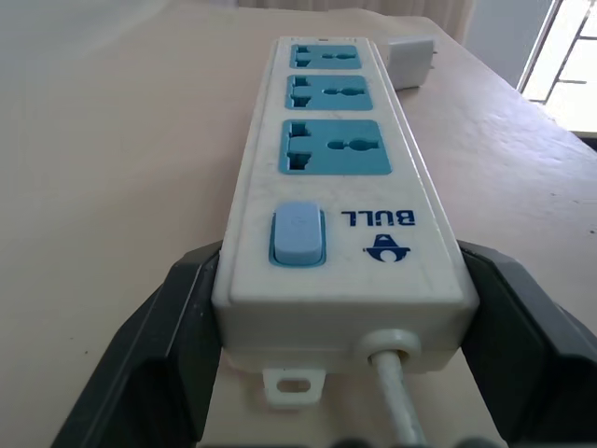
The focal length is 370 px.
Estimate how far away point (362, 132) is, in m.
0.125
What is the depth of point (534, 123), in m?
0.254
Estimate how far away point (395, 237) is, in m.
0.087
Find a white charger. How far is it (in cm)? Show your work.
Position in the image: (410, 62)
Endpoints: (410, 38), (410, 88)
Apparent span = 88 - 38 = 50 px
Real span ≈ 3.7 cm
Depth = focal length * real span / apparent span = 370 * 3.7 / 50 = 27.4 cm
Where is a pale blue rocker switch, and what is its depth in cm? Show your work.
Position in the image: (298, 235)
Endpoints: (272, 234), (324, 234)
Apparent span = 324 - 272 = 52 px
Real span ≈ 1.2 cm
Depth = focal length * real span / apparent span = 370 * 1.2 / 52 = 8.5 cm
